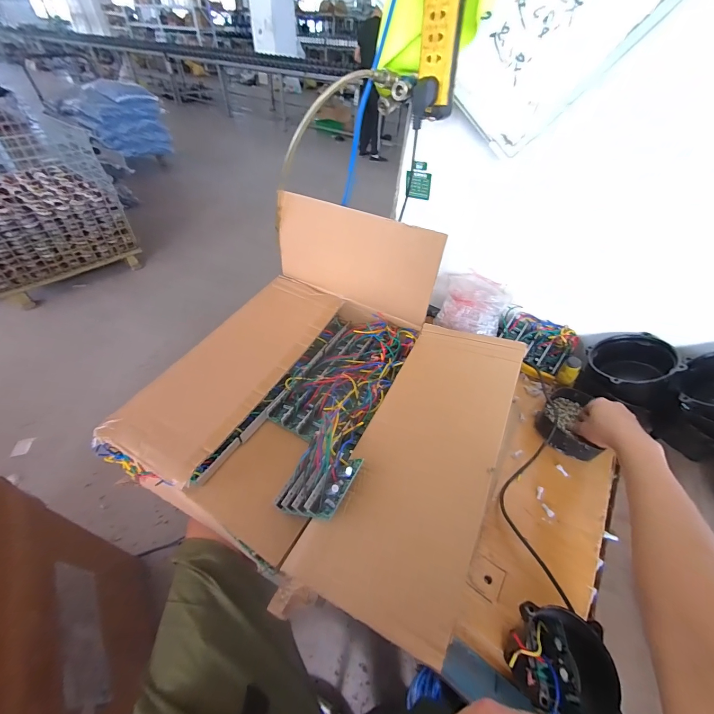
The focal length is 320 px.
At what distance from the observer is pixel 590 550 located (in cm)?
48.4

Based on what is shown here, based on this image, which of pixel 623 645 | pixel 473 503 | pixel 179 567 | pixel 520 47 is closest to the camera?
pixel 473 503

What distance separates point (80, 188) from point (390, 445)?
8.780ft

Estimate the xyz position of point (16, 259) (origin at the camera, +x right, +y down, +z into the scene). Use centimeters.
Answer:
(-192.5, -55.3, 183.0)

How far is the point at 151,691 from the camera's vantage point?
440mm

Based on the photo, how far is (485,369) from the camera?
510 mm

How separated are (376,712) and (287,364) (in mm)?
1014

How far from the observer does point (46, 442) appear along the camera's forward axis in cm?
137.2

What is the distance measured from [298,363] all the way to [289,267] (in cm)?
23.4

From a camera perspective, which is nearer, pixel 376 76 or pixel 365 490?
pixel 365 490

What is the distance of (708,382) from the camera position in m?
0.587

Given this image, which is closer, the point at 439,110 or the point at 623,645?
the point at 623,645

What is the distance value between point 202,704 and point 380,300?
0.667 m

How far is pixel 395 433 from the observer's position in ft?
1.478

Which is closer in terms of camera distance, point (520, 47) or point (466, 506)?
point (466, 506)

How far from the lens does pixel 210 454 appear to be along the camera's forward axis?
0.455m

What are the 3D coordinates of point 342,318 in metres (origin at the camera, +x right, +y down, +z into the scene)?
(-0.032, -0.087, 0.730)

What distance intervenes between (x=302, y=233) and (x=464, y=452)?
20.05 inches

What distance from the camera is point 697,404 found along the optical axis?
1.691 feet

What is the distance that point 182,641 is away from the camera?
47.1 cm

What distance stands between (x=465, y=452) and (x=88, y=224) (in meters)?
2.638

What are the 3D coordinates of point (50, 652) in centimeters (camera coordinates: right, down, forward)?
(-52.4, 50.5, 55.3)

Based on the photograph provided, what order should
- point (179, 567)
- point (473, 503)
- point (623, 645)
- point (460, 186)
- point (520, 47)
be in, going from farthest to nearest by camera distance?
point (460, 186) > point (179, 567) > point (520, 47) > point (623, 645) > point (473, 503)
